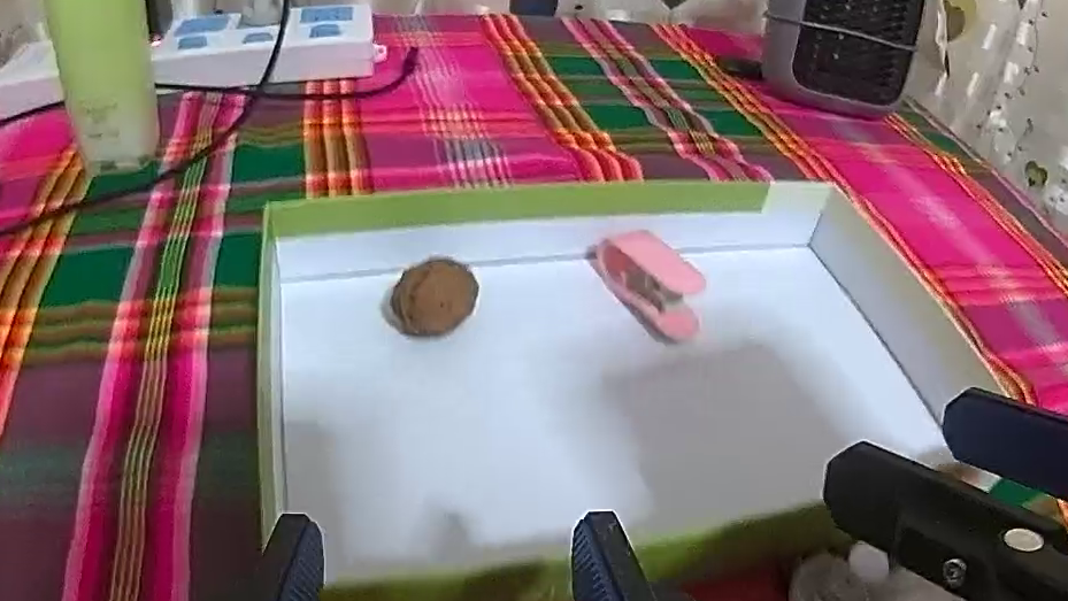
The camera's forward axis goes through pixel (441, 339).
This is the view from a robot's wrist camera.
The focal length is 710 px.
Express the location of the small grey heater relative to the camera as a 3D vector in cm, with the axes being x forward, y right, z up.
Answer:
(36.9, 26.1, 22.4)
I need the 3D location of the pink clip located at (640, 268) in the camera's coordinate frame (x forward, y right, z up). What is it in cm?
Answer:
(25.0, 7.1, 3.1)
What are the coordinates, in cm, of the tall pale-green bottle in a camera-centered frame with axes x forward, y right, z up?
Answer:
(27.1, -15.8, 14.5)
